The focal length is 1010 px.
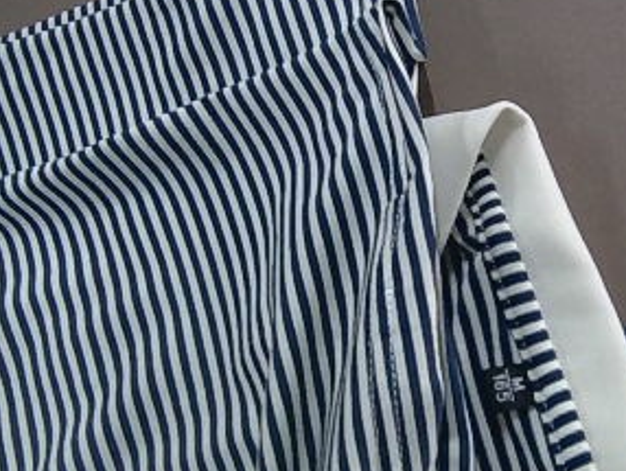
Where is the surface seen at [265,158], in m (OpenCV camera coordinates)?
(-0.016, -0.027, 0.369)

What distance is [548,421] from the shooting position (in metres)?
0.290

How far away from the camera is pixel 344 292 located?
326 millimetres

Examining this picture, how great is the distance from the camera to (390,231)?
315mm

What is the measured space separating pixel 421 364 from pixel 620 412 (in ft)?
0.195

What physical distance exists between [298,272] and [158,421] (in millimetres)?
74

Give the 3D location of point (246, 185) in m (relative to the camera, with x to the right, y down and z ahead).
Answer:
(-0.023, -0.018, 0.371)

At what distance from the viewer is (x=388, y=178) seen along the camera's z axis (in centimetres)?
33.2

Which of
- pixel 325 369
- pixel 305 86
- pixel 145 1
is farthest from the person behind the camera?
pixel 145 1

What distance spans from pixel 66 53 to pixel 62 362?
0.122 meters

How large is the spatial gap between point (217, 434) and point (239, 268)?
59mm

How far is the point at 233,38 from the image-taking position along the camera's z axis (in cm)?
39.0

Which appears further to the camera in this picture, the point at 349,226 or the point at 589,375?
the point at 349,226

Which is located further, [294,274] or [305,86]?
[305,86]

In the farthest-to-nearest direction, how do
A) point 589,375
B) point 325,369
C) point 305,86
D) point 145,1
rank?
point 145,1 > point 305,86 > point 325,369 > point 589,375

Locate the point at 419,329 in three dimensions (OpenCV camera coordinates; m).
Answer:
(0.031, 0.028, 0.295)

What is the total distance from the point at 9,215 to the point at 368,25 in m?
0.159

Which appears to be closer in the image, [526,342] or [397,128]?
[526,342]

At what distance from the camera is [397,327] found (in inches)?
11.68

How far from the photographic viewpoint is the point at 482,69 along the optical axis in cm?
35.2

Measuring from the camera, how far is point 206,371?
1.162 feet

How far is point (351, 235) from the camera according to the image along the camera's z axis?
33.1 cm

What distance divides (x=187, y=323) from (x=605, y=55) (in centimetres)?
17.1
